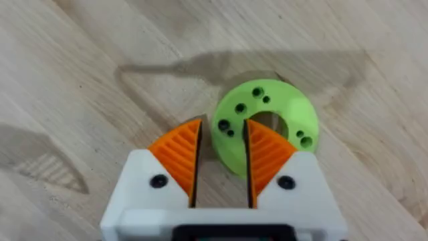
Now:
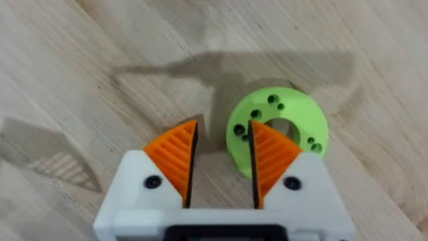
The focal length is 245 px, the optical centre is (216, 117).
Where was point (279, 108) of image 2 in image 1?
[264, 101]
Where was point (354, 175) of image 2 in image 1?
[349, 170]
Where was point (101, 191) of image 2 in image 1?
[88, 192]
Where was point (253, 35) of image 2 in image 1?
[236, 27]
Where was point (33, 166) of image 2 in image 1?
[19, 168]
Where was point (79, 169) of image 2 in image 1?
[65, 170]
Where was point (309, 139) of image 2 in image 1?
[298, 132]
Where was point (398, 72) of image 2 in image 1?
[392, 59]
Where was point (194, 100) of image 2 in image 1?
[177, 97]
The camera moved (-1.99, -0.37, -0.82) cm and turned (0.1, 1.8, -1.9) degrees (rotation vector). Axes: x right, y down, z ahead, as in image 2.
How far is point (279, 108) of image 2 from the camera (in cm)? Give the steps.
Match in image 1: (264, 101)
Lens distortion: small
Corrected for the turn = (264, 101) rotated by (-0.1, -1.8, 1.9) degrees = (257, 103)
Parallax in x = 257 - 279 = -22 px
Pixels from centre = 257 - 216 = 41 px
Depth = (focal length · move right - pixels from centre · move ahead) / parallax = (245 · (-1.99) - 41 · (-0.82)) / (-22) = (-487.55 - (-33.62)) / (-22) = -453.93 / (-22) = 20.6 cm
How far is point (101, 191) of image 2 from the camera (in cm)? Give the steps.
Match in image 1: (88, 192)
Lens distortion: small
Corrected for the turn = (88, 192) rotated by (-0.1, -1.8, 1.9) degrees = (75, 189)
Parallax in x = 75 - 101 = -26 px
Pixels from centre = 75 - 216 = -141 px
Depth = (focal length · move right - pixels from centre · move ahead) / parallax = (245 · (-1.99) - (-141) · (-0.82)) / (-26) = (-487.55 - 115.62) / (-26) = -603.17 / (-26) = 23.2 cm
